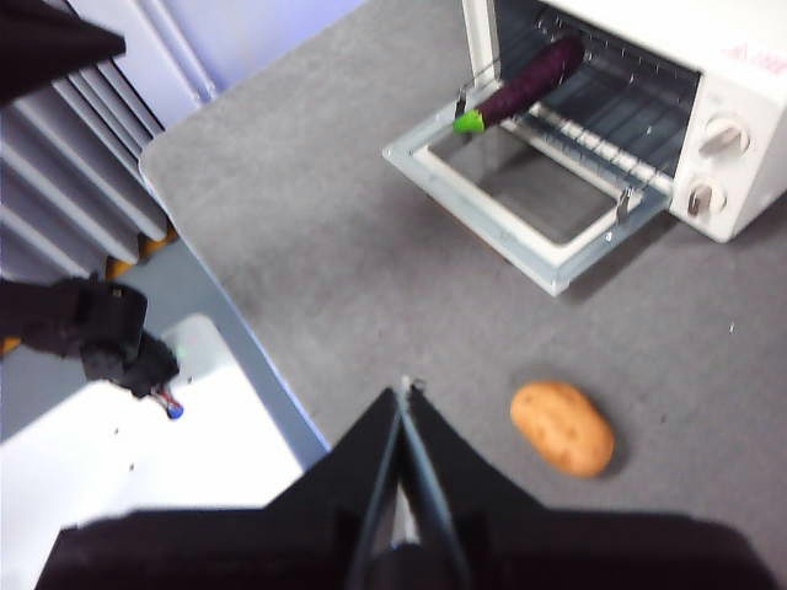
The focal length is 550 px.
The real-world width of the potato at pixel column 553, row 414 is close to 5.9 centimeters.
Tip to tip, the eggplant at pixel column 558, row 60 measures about 15.6 centimeters.
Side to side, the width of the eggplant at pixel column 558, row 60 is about 3.4 centimeters.
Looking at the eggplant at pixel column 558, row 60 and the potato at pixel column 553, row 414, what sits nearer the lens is the potato.
